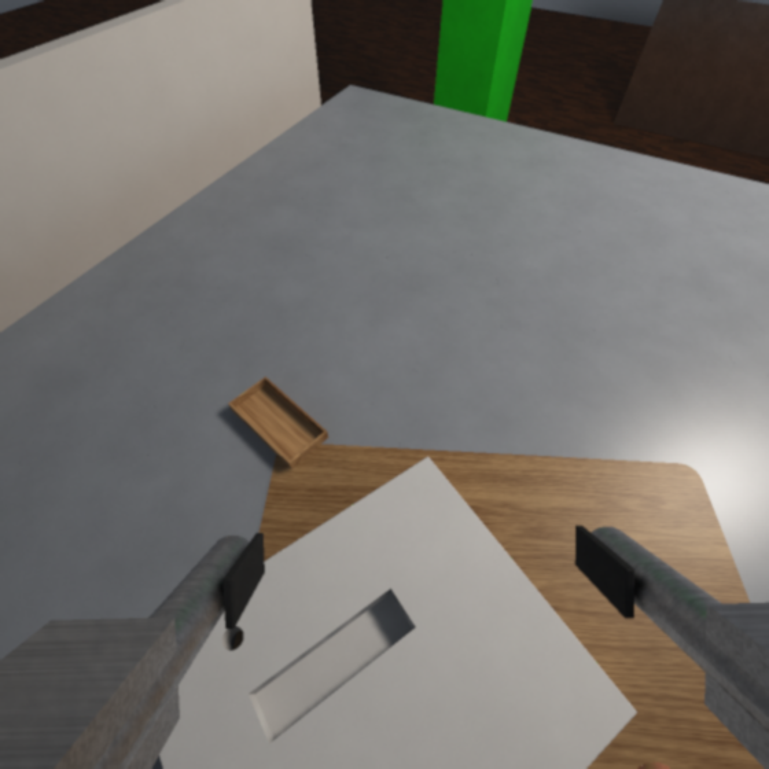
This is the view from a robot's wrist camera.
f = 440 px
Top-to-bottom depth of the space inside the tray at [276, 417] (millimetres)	8
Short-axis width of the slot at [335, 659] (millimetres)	25
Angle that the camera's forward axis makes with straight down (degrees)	36
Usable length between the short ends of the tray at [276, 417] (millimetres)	73
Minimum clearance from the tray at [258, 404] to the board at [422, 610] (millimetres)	55
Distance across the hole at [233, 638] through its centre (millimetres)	12
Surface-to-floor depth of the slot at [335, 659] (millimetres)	16
